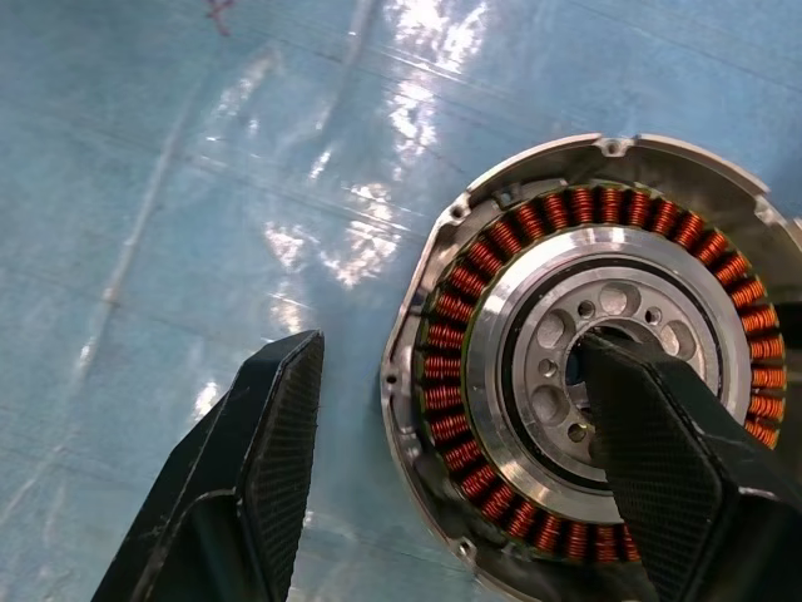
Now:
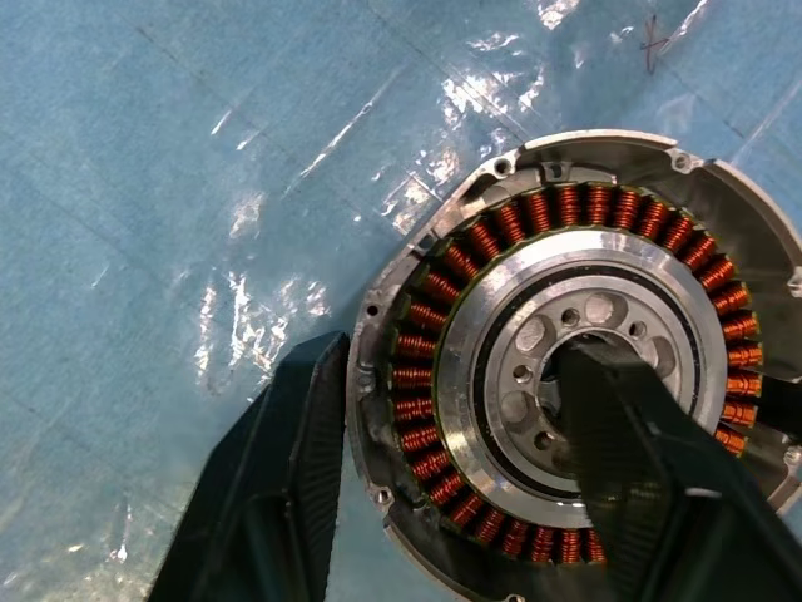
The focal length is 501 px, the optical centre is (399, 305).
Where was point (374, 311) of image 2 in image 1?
moved
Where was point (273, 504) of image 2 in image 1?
on the gripper
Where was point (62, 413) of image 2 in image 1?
out of view
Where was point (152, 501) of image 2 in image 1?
out of view
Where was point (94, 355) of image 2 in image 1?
out of view
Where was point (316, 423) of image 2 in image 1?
on the gripper
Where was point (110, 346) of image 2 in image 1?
out of view
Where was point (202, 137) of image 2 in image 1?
out of view
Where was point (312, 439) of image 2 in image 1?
on the gripper
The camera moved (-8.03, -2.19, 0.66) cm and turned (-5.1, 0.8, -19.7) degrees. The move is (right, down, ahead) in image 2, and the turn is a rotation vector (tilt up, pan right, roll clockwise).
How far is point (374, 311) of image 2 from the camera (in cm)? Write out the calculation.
Match in image 1: it moved, so can't triangulate
Depth ≈ 9.6 cm
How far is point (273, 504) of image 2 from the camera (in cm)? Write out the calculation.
Match in image 1: it moves with the camera, so can't triangulate
Depth ≈ 6.0 cm
